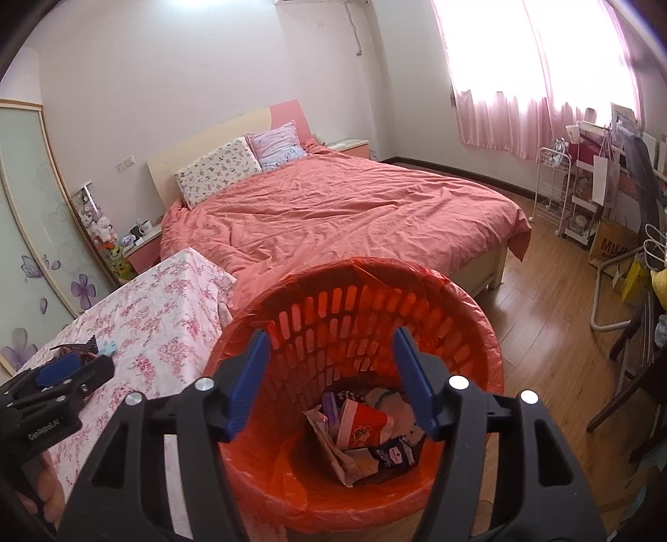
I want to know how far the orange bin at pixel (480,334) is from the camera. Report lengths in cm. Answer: 19.0
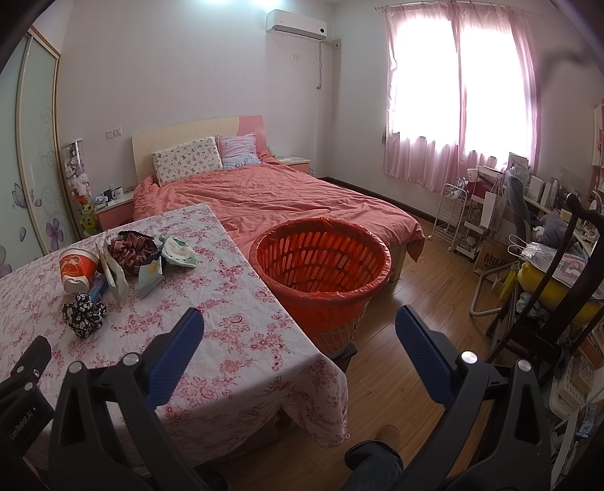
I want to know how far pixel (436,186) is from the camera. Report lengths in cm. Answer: 205.1
